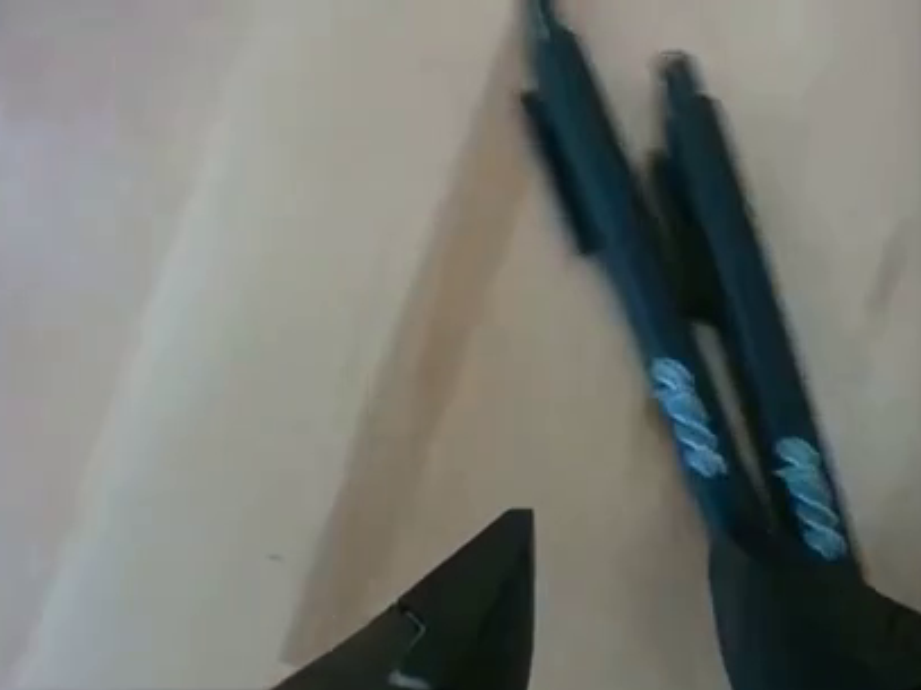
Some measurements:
The lateral shift required before the jaws line up with the dark pens seen at (698, 365) is 13 millimetres to the right.
In the pointing direction, the distance still to close between the jaws and the dark pens seen at (698, 365) is 21 millimetres.
